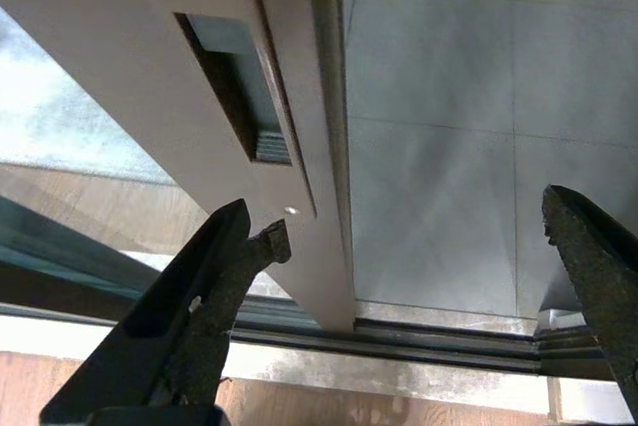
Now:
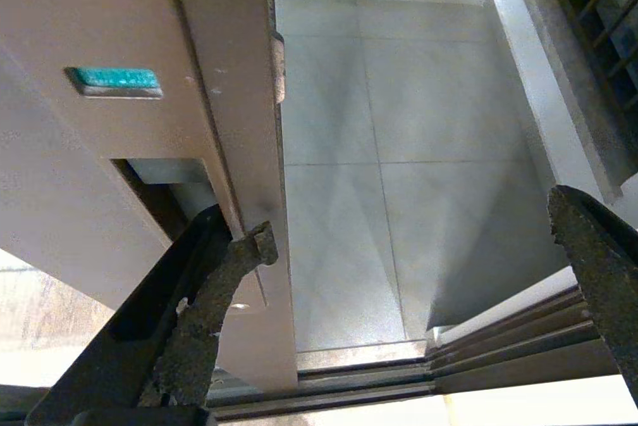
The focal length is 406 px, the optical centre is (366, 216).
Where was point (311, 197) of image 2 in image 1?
[441, 158]
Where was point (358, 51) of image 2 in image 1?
[509, 13]
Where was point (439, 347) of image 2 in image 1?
[553, 330]
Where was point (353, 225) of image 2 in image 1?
[479, 193]
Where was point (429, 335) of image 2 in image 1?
[542, 316]
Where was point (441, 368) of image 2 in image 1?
[551, 351]
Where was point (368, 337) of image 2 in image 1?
[477, 305]
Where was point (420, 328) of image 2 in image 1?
[533, 307]
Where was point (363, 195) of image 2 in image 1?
[494, 165]
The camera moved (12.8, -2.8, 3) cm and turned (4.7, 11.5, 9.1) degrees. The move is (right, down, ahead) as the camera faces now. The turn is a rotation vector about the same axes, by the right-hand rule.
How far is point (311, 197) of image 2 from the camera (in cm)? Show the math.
Match in image 1: (441, 158)
Lens distortion: small
With the camera's turn undone = (441, 158) rotated by (-4.7, -11.5, -9.1) degrees = (351, 188)
Parallax in x = 351 - 311 = 40 px
Pixels from centre = 351 - 366 = -15 px
Depth = (focal length · move right - pixels from centre · move ahead) / parallax = (406 · 12.8 - (-15) · 3) / 40 = (5196.8 - (-45)) / 40 = 5241.8 / 40 = 131.0 cm
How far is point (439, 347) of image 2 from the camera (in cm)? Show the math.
Match in image 1: (553, 330)
Lens distortion: small
With the camera's turn undone = (553, 330) rotated by (-4.7, -11.5, -9.1) degrees = (482, 334)
Parallax in x = 482 - 439 = 43 px
Pixels from centre = 482 - 366 = 116 px
Depth = (focal length · move right - pixels from centre · move ahead) / parallax = (406 · 12.8 - 116 · 3) / 43 = (5196.8 - 348) / 43 = 4848.8 / 43 = 112.8 cm
